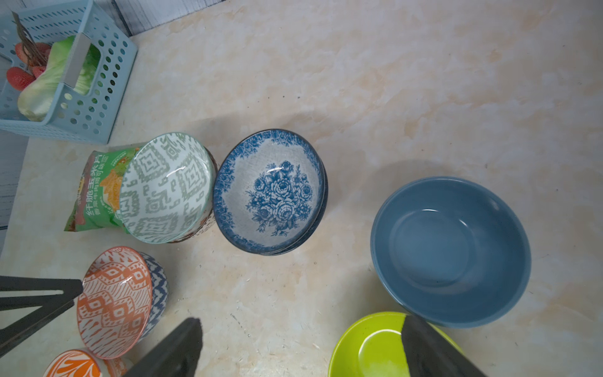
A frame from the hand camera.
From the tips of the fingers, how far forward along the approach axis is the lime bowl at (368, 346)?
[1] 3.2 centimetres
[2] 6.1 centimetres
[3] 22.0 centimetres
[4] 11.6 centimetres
[2]
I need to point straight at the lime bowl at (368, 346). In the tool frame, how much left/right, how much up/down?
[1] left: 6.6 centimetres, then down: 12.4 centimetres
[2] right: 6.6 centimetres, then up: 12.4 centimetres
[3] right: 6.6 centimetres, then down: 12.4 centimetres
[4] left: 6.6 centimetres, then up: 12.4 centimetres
[3]
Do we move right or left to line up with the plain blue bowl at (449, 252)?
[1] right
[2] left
[1]
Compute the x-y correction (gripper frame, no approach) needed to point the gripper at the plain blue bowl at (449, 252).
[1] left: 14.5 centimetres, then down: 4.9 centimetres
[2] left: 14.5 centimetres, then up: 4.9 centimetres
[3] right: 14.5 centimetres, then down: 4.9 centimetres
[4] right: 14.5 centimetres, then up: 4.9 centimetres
[3]
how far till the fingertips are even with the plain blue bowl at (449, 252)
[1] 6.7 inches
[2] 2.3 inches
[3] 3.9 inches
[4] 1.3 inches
[3]
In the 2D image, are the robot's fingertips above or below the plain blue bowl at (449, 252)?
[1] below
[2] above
[1]
